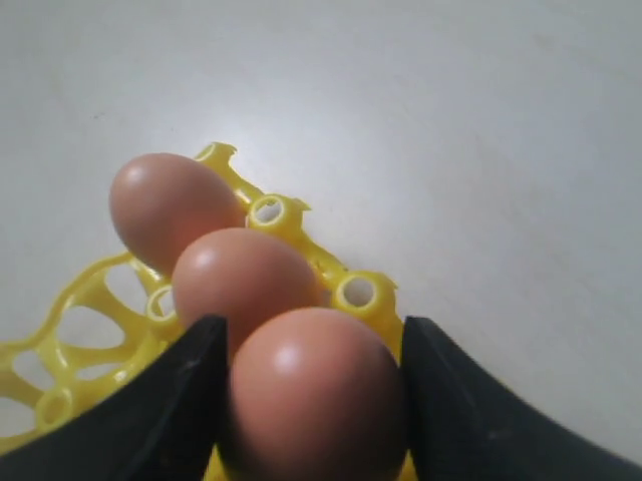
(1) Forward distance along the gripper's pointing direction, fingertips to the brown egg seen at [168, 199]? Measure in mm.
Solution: around 55 millimetres
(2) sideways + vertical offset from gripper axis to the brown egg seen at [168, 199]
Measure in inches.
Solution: left by 1.9 inches and up by 0.8 inches
